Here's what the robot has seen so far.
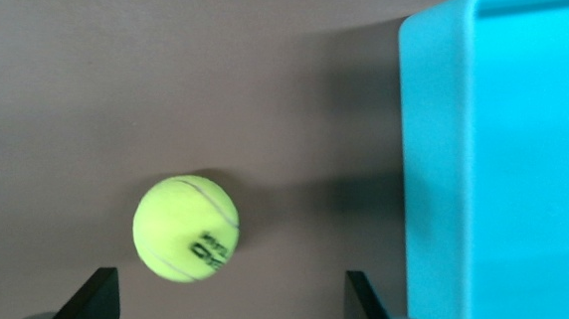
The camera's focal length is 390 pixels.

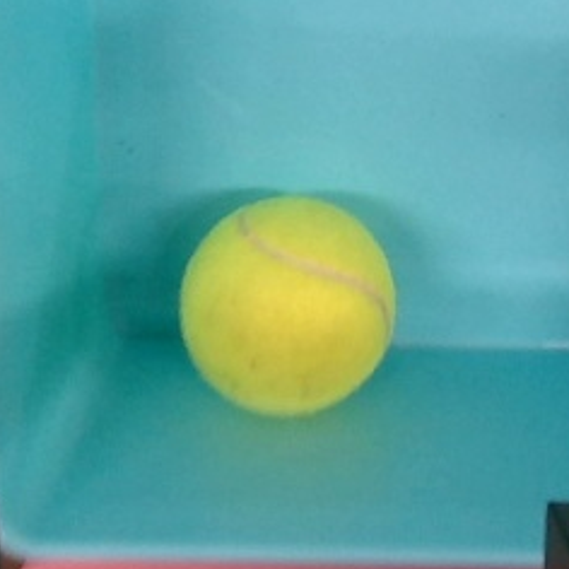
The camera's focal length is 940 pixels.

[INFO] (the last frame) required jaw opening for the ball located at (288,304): 2.6 inches
